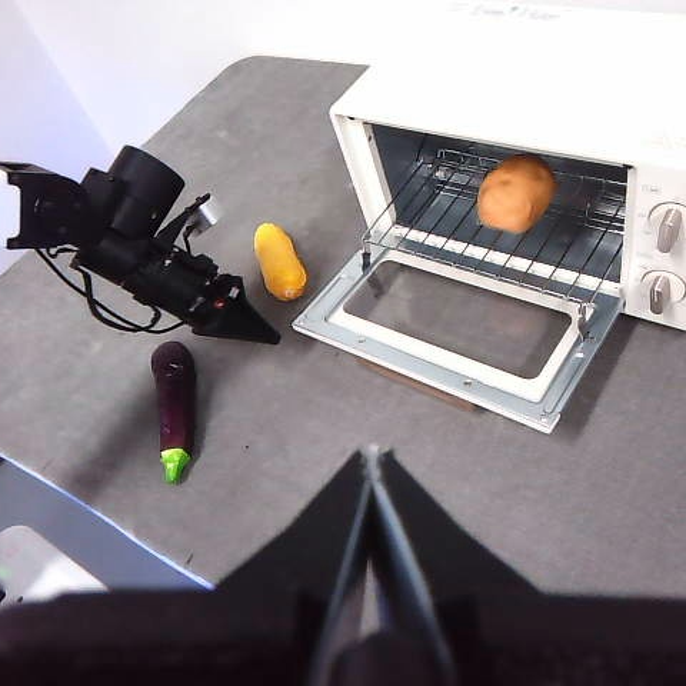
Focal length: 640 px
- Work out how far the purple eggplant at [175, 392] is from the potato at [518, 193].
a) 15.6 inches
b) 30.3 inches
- a)
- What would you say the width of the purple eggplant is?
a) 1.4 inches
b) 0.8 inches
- a)
